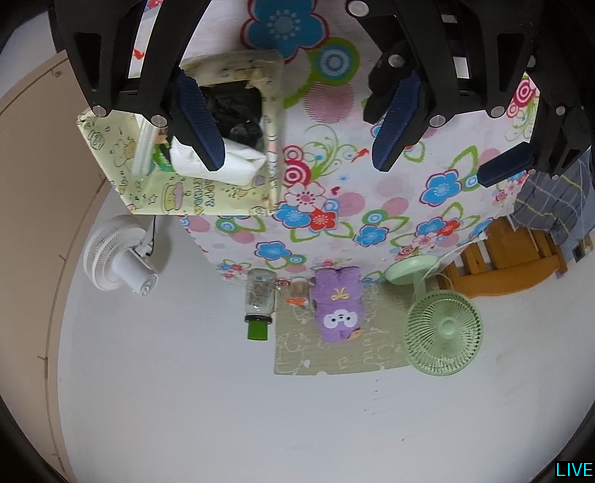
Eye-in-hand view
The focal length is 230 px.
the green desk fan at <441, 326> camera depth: 16.0 inches
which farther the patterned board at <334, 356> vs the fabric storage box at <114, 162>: the patterned board
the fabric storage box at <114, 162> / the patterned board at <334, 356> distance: 26.9 inches
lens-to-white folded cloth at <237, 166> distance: 7.7 inches
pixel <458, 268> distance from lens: 27.6 inches
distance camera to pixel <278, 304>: 27.4 inches
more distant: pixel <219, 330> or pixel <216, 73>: pixel <219, 330>
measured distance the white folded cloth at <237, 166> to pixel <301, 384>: 24.5 inches
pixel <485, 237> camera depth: 17.7 inches
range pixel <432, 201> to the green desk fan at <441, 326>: 11.1 inches
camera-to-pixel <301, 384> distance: 21.7 inches
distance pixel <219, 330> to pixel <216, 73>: 27.9 inches
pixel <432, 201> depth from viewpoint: 14.7 inches
